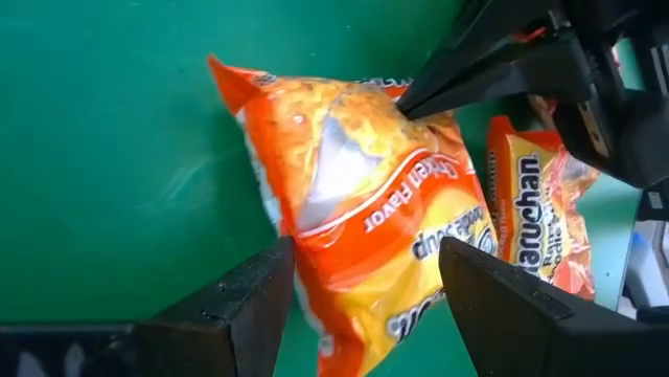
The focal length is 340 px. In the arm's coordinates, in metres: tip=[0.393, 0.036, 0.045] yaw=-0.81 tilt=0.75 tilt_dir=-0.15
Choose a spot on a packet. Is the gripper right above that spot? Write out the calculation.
Packet: at (355, 199)
Spot straight below the gripper: (355, 249)
Error right in the picture ≈ 0.004 m
Error up in the picture ≈ 0.017 m
Picture right, in the arm's axes = (cos(yaw), sin(yaw)) = (cos(-0.81), sin(-0.81)) = (0.689, -0.724)
Picture up, in the arm's axes = (-sin(yaw), cos(yaw)) = (0.724, 0.689)
Move = error right · picture right + error up · picture up = 0.004 · (0.689, -0.724) + 0.017 · (0.724, 0.689) = (0.015, 0.009) m
Target = tip + move = (0.393, 0.036) + (0.015, 0.009) = (0.408, 0.045) m
Length of the move = √(0.015² + 0.009²) = 0.017 m
Lined up (within 0.02 m)? 0.017 < 0.02, so yes
